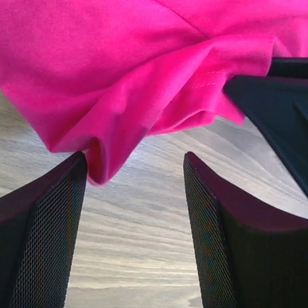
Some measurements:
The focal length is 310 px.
(1) Hey, is the hand aimed at the shirt @ column 168, row 5 to within about 2 cm?
Solution: no
(2) would 10 cm of forward travel leave the gripper short of the shirt @ column 168, row 5
Solution: no
